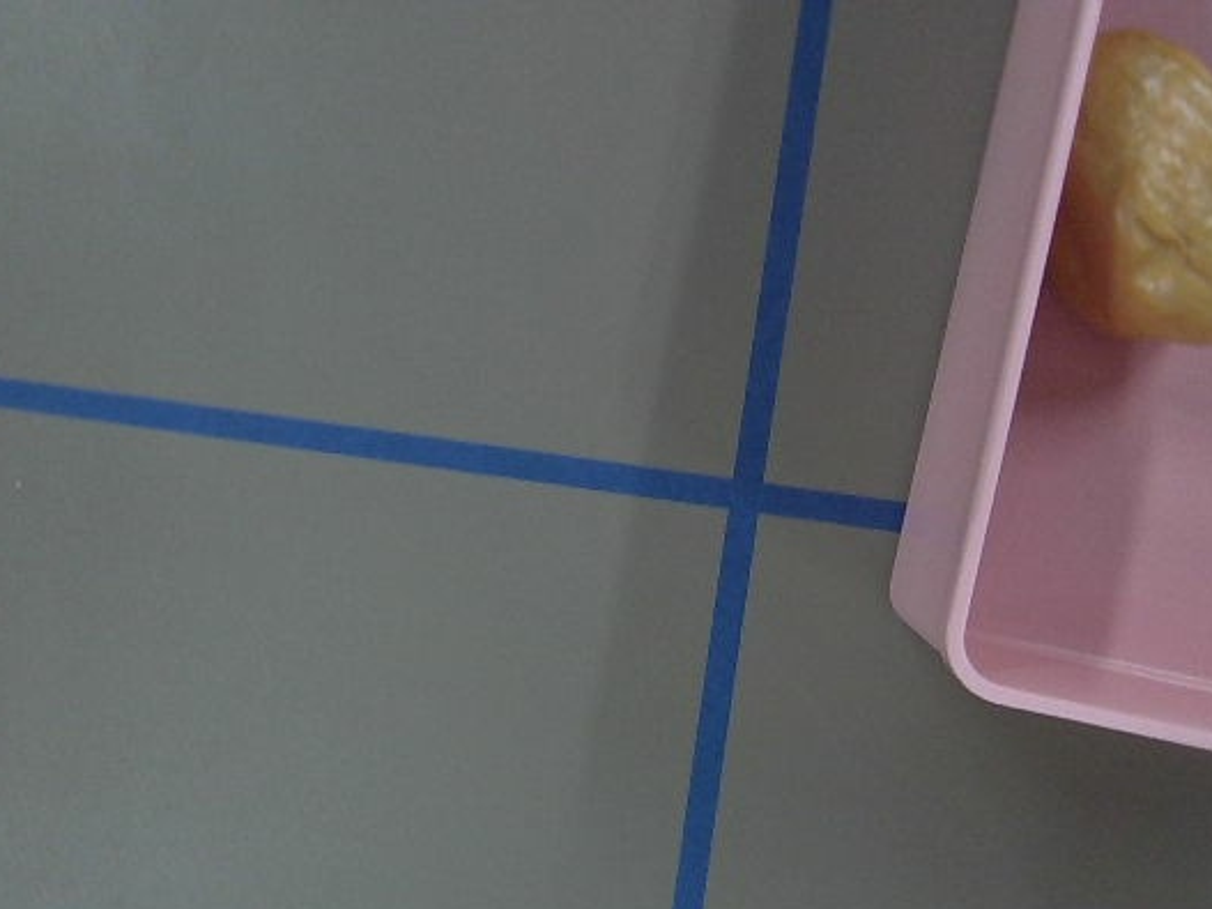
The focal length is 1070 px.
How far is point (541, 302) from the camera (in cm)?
35.5
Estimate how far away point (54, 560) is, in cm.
37.0
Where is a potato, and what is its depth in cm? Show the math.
Position in the image: (1171, 199)
Opposite edges: (1160, 341), (1211, 77)
Size in pixels = sqrt((1211 - 1160)^2 + (341 - 77)^2) = 269 px
Physical size: about 7.1 cm
Distance = focal length * physical size / size in pixels = 1070 * 7.1 / 269 = 28.2 cm
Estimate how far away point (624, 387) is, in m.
0.354
